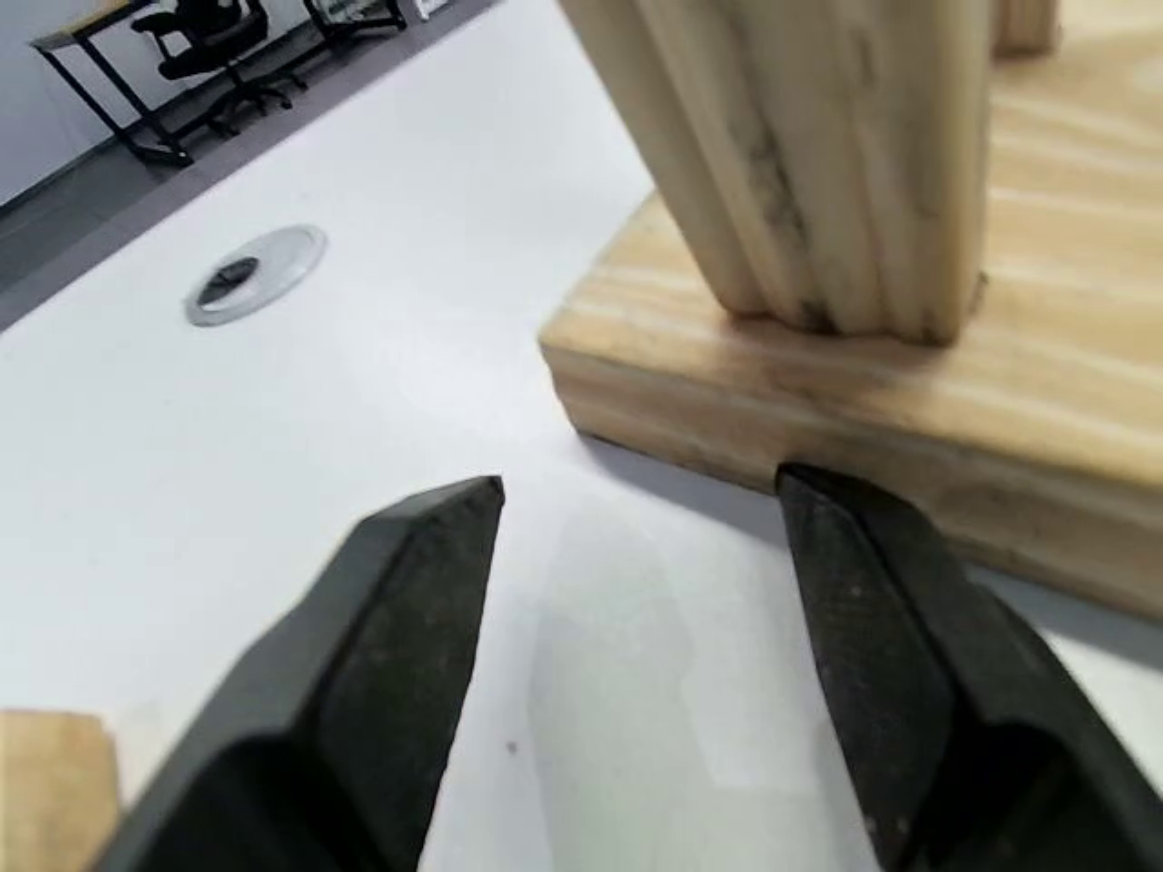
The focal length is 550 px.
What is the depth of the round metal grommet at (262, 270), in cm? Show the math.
Real size ≈ 7.1 cm
Endpoints: (185, 316), (325, 234)
Size in the image = √((325 − 185)² + (316 − 234)²) = 162 px
Distance = focal length × real size / size in the image = 550 × 7.1 / 162 = 24.1 cm
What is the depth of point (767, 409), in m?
0.094
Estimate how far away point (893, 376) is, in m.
0.085
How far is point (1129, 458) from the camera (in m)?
0.069
